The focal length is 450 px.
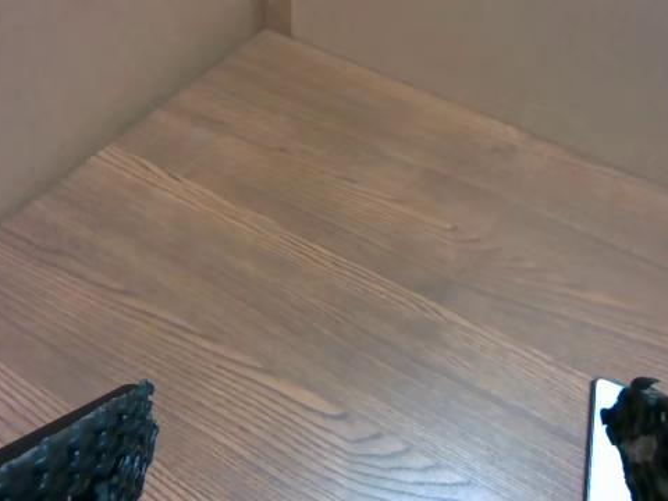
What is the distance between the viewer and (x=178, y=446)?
16.80 inches

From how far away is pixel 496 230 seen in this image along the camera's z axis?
0.591m

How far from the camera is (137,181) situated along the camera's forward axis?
1.998 ft

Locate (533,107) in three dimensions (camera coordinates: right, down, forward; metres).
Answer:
(0.314, -0.225, 0.687)

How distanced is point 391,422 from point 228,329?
19.6cm

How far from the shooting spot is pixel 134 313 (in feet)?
1.647

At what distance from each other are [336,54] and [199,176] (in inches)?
14.14

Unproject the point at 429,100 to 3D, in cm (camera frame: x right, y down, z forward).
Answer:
(16.0, -25.0, 74.6)

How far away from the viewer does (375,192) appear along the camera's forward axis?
0.620 metres

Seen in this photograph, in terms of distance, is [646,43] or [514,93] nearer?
[646,43]

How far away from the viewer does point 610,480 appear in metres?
0.412

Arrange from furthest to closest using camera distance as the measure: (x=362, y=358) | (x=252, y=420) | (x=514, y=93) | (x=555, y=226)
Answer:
(x=514, y=93)
(x=555, y=226)
(x=362, y=358)
(x=252, y=420)

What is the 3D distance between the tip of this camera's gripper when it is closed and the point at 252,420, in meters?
0.379

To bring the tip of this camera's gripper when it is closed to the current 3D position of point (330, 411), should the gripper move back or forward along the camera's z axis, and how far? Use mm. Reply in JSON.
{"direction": "forward", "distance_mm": 353}

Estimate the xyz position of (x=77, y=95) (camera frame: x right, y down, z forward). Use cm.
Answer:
(-32.0, -19.4, 59.0)

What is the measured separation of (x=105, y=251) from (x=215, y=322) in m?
0.164

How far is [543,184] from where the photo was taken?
64.7 centimetres

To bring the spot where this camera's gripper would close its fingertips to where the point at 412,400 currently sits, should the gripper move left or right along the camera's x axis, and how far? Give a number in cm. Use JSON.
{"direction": "right", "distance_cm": 7.4}

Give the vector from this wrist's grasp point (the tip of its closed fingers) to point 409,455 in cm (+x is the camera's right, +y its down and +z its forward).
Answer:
(6.6, 16.2, 33.1)

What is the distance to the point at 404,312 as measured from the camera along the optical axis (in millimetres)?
515

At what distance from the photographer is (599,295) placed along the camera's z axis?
21.23 inches

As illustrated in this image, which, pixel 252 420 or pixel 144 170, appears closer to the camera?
pixel 252 420

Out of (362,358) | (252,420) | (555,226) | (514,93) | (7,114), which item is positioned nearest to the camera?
(252,420)

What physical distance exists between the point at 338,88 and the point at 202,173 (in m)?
0.278

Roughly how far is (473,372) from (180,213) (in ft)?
1.310

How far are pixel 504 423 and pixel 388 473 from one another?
0.129 meters
